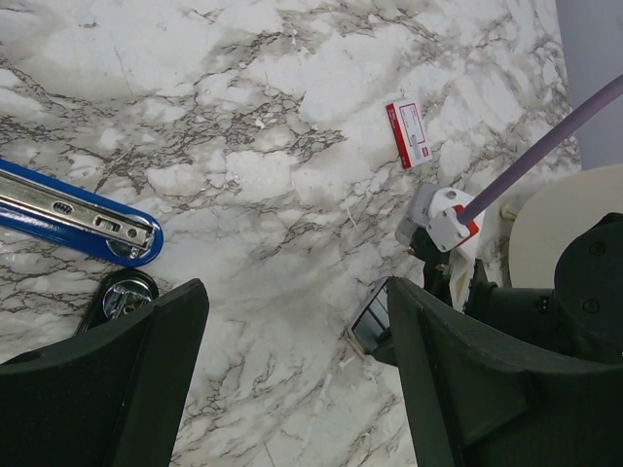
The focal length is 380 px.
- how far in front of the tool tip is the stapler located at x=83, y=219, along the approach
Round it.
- 6 centimetres.
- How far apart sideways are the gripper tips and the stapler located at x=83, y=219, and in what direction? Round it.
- Left 12 centimetres.
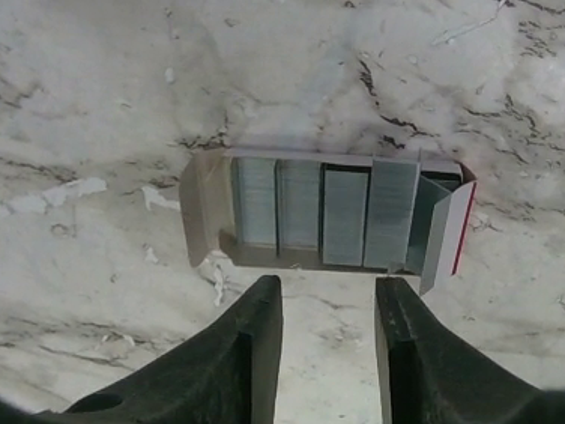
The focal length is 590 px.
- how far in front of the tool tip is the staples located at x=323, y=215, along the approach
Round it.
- 3 centimetres.
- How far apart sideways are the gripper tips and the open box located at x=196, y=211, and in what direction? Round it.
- Left 4 centimetres.
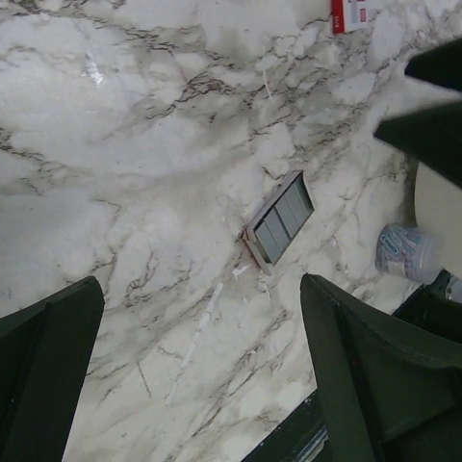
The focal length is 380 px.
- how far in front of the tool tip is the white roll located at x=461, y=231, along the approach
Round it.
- 19 centimetres.
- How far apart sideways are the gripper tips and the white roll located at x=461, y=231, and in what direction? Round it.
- Right 28 centimetres.
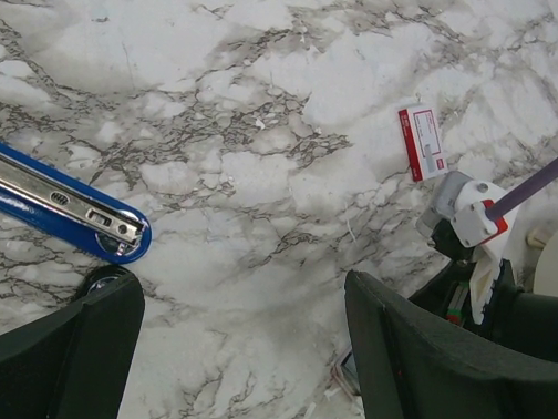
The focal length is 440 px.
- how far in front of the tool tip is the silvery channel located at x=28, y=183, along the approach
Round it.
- 8 centimetres.
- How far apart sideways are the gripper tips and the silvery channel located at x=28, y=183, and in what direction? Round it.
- Left 12 centimetres.
